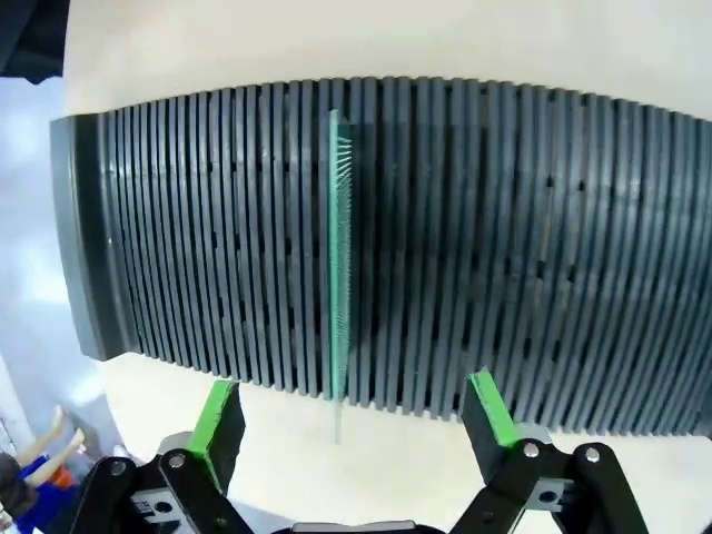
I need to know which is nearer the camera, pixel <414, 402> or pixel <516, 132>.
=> Pixel <516, 132>
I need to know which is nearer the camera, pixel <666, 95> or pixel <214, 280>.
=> Pixel <666, 95>
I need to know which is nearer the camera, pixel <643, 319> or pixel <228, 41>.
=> Pixel <643, 319>
